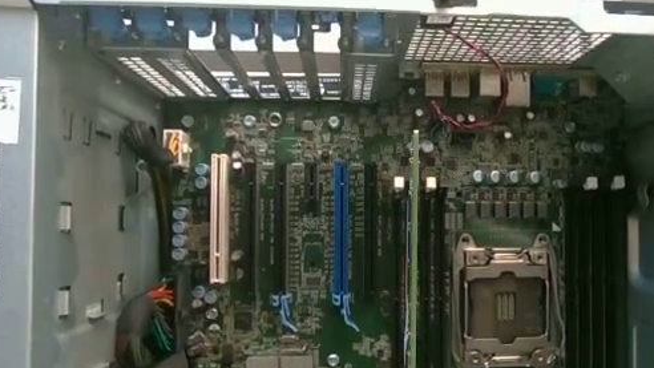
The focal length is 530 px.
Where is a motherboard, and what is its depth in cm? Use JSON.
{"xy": [364, 246], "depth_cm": 36.3}
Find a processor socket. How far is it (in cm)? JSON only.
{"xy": [507, 310], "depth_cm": 36.9}
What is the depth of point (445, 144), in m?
0.37
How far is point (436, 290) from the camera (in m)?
0.37
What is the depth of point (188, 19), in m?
0.24
